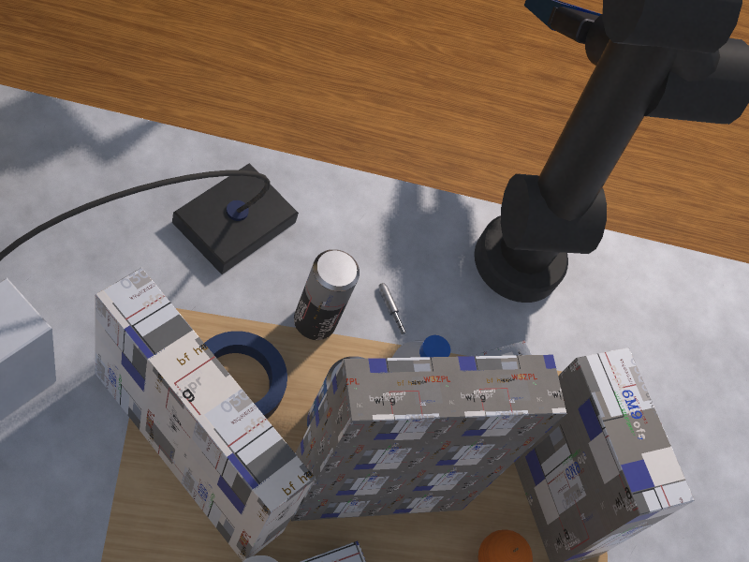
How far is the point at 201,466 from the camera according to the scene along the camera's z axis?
996 millimetres

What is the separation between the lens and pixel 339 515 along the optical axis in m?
1.10

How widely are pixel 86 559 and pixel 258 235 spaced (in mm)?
425

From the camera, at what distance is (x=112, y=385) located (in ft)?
3.59

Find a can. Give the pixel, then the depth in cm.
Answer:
(326, 294), 111.2 cm

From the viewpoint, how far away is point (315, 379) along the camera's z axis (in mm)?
1188

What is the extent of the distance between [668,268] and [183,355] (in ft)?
2.44

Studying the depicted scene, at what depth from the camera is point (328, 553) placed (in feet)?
3.49

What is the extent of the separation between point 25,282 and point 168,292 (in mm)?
162

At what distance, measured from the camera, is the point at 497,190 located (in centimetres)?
239.9

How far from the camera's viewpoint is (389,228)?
4.326ft

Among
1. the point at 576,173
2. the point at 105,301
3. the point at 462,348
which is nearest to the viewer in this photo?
the point at 105,301

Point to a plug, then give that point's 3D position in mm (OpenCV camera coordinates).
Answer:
[390, 305], at (20, 31, 1249)

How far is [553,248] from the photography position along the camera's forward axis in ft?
4.00

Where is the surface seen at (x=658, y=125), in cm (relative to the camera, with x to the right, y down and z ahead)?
(74.4, -40.5, 263.2)

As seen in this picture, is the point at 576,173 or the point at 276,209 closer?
the point at 576,173

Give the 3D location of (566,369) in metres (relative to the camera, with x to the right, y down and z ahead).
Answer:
(0.201, 0.092, 1.050)

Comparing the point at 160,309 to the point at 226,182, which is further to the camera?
the point at 226,182

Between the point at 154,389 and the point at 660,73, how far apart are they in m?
0.59
